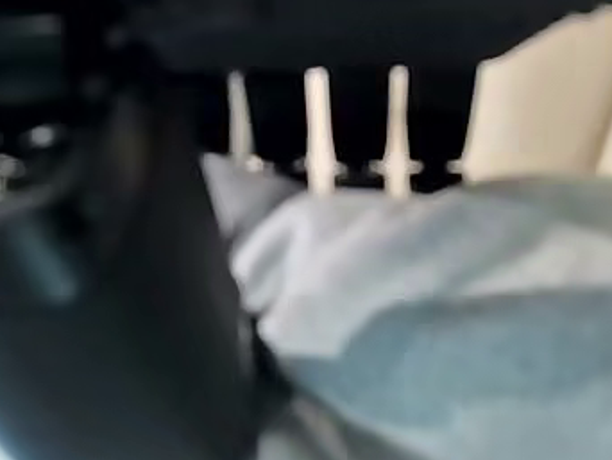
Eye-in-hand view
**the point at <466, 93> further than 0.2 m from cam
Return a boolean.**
false

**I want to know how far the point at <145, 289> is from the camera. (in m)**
0.072 m

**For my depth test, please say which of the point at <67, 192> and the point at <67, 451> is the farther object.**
the point at <67, 451>

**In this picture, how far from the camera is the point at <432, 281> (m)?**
0.113 m

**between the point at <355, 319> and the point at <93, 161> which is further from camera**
the point at <355, 319>

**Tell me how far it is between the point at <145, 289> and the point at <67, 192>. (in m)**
0.017 m

